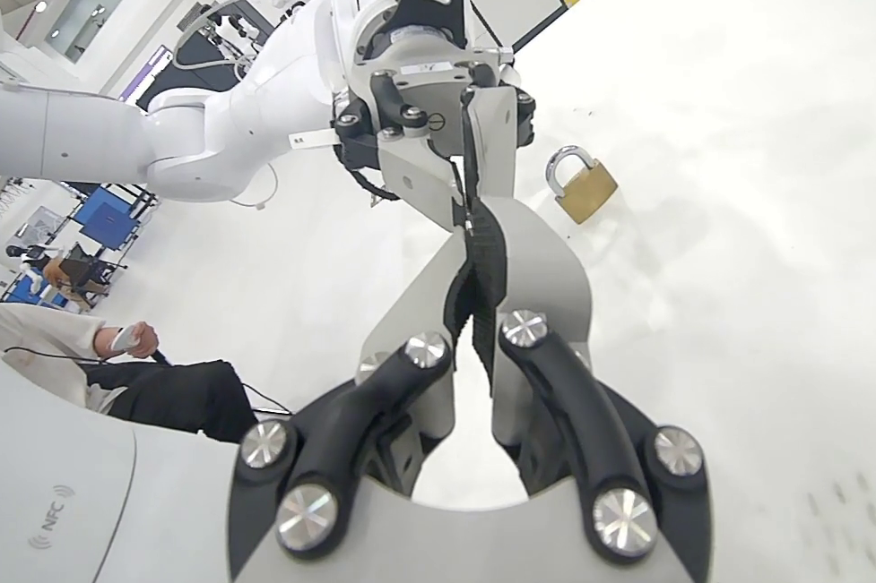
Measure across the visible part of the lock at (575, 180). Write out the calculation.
Physical span ≈ 4.2 cm
Opposite edges: (556, 200), (597, 160)
Apparent span = √((597 − 556)² + (200 − 160)²) = 57 px
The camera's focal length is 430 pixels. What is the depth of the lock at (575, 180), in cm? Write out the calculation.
Depth = focal length × physical span ÷ apparent span = 430 × 4.2 ÷ 57 = 31.7 cm
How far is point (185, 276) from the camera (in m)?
3.746
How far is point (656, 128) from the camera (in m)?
0.344
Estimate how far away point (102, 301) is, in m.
4.362
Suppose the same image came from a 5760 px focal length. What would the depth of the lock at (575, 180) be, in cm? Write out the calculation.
Depth = focal length × physical span ÷ apparent span = 5760 × 4.2 ÷ 57 = 424.4 cm
